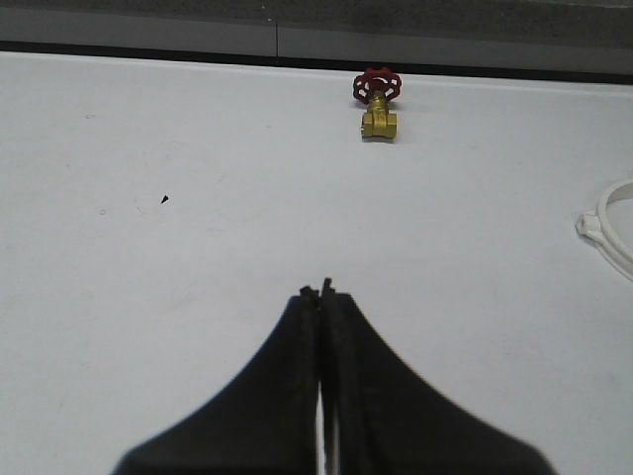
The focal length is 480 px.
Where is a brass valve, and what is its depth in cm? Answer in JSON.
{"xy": [377, 86], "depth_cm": 51.5}
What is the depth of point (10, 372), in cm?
31.6
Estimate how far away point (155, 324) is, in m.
0.346
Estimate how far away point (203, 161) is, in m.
0.465
